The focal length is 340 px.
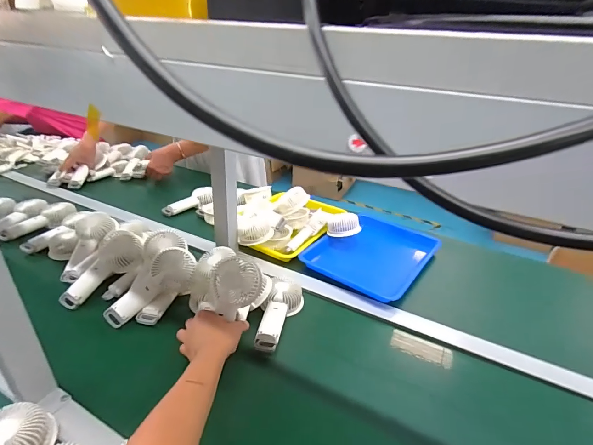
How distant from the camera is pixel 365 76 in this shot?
289mm

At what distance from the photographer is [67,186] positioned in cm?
115.2

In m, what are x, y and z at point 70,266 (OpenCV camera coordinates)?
(-0.487, 0.096, 0.741)

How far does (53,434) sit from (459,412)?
1.907ft

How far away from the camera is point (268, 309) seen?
0.65m

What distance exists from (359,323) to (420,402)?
166 millimetres

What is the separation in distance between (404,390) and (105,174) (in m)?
1.15

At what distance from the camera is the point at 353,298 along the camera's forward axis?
727mm

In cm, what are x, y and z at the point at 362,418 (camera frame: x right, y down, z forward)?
(9.4, 27.8, 48.9)

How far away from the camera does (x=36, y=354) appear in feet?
1.53

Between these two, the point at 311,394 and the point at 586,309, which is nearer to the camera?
the point at 311,394

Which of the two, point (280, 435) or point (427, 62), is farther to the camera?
point (280, 435)

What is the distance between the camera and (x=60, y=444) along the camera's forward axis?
1.459ft

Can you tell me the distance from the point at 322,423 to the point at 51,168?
1213 millimetres

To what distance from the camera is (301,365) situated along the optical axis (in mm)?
640

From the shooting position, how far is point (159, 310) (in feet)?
2.11

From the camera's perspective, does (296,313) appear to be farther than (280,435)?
Yes

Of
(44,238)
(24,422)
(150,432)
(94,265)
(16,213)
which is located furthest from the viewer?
(16,213)

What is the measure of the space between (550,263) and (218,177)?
1.09 m

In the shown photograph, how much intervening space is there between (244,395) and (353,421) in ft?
0.52

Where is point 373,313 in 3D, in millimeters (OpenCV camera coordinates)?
(152, 181, 680)

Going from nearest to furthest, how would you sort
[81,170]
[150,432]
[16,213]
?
1. [150,432]
2. [16,213]
3. [81,170]

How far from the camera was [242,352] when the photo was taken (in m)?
0.57
